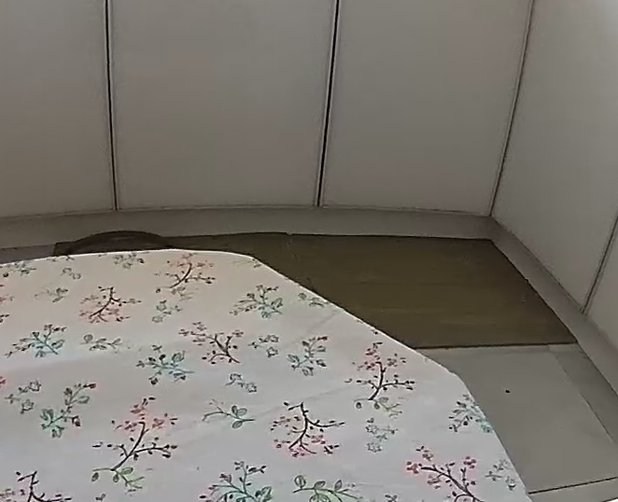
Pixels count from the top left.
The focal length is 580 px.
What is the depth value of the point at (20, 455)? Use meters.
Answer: Looks like 0.342 meters.
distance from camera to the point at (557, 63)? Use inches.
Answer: Maybe 39.4 inches.
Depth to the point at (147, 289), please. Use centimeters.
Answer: The point at (147, 289) sits about 52.7 centimeters away.
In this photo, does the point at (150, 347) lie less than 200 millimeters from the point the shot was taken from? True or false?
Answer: false
